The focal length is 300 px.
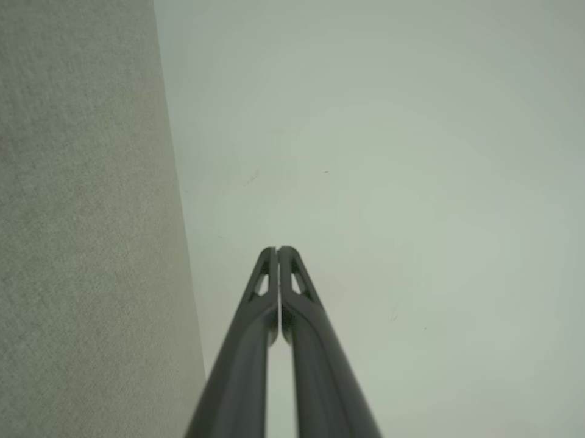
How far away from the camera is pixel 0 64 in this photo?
0.365 feet

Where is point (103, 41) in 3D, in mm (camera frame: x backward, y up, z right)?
(-184, 118, -125)

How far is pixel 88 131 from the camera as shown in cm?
17.2

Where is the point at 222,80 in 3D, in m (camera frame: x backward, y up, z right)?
(-0.538, 0.255, -0.130)

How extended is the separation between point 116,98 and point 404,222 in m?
0.568

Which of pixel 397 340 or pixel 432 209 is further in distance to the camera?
pixel 397 340

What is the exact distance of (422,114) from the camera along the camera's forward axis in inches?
21.32

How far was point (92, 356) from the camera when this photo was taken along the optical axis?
0.612 ft

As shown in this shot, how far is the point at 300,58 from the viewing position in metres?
0.517

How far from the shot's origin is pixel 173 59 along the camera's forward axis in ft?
1.716

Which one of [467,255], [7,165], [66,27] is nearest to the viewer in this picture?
[7,165]

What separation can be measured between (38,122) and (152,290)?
0.188 metres

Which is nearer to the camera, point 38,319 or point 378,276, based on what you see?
point 38,319

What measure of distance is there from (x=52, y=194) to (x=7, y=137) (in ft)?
0.120

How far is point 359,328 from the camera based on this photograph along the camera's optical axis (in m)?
0.773

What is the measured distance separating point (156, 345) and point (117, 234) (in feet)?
0.487

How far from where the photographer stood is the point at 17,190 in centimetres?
12.5

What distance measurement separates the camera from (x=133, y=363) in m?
0.248

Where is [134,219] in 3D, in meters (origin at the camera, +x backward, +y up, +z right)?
(-0.237, -0.001, -0.129)

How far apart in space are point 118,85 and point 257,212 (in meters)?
0.450

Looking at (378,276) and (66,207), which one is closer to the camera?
(66,207)

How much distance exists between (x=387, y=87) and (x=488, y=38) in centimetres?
16.2

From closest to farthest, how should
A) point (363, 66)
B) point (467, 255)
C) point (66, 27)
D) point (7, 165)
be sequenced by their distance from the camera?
1. point (7, 165)
2. point (66, 27)
3. point (363, 66)
4. point (467, 255)
